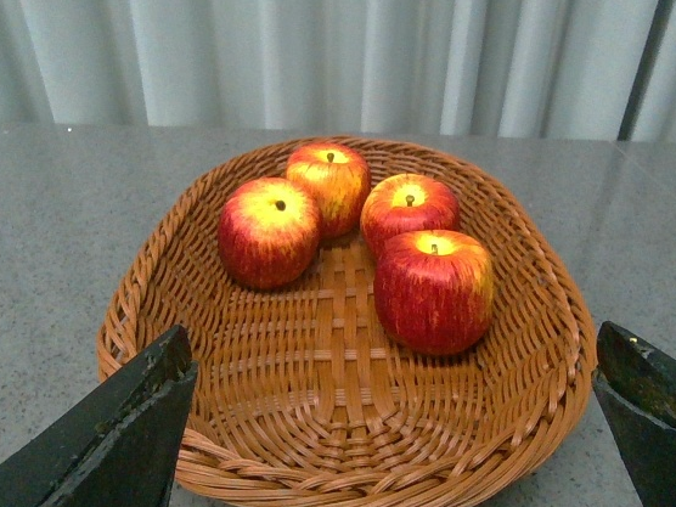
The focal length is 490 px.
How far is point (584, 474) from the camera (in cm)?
23.2
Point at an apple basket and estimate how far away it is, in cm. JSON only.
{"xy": [319, 416], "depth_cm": 24.7}
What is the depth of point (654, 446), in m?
0.083
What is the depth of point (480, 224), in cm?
35.5
